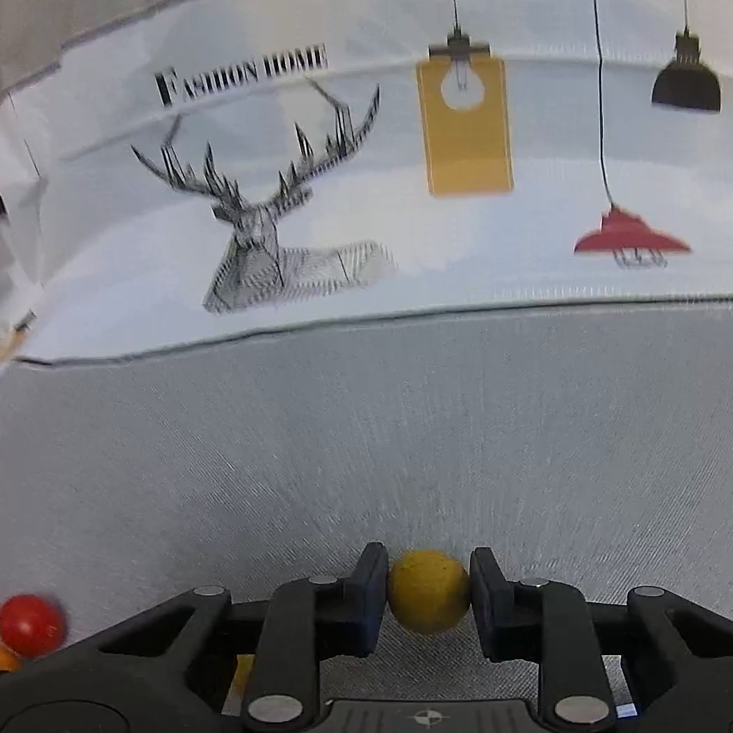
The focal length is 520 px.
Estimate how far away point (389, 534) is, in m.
0.207
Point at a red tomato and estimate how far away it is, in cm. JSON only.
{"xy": [30, 624], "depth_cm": 16.3}
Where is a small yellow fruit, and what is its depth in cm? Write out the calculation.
Pixel: (428, 583)
Edges: (428, 550), (428, 634)
Size in pixels = 634 - 550 = 84 px
Real size ≈ 2.2 cm
Distance from the camera = focal length × real size / size in pixels = 520 × 2.2 / 84 = 13.6 cm
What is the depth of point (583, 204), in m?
0.328
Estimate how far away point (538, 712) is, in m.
0.059
